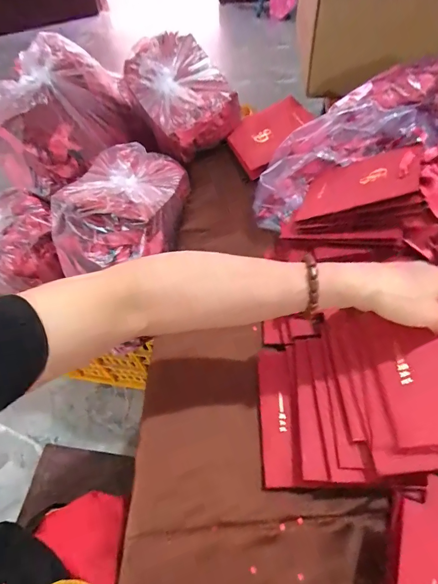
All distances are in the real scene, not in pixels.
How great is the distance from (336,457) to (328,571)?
3.88 inches

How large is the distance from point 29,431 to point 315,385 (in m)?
0.846

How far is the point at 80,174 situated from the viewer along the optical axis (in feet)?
1.853

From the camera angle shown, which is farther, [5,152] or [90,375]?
[90,375]

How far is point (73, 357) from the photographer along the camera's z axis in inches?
10.84

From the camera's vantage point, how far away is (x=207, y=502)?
0.363 meters

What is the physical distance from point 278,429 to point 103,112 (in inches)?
24.45

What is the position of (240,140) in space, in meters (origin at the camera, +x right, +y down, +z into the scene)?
(0.037, -0.265, 0.636)

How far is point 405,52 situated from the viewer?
2.594 feet

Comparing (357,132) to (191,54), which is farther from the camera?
(191,54)

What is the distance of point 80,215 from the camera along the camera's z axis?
47.0cm

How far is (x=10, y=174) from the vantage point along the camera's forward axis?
61.3cm

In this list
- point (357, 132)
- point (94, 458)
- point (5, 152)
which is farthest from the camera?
point (94, 458)

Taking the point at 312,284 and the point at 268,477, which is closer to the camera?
the point at 312,284

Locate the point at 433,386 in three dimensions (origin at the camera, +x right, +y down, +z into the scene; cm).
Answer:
(18.9, 8.3, 32.1)

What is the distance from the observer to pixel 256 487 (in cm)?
36.4

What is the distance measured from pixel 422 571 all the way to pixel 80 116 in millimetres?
686

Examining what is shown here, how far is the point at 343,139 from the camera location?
0.534 m

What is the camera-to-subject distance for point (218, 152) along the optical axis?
0.666 m

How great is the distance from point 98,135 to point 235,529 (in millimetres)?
630

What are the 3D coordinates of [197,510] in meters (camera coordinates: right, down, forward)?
(-0.021, 0.215, 0.359)

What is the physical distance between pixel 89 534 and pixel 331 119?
0.612m

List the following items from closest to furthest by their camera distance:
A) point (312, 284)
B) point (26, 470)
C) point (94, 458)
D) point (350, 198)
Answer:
point (312, 284)
point (350, 198)
point (94, 458)
point (26, 470)
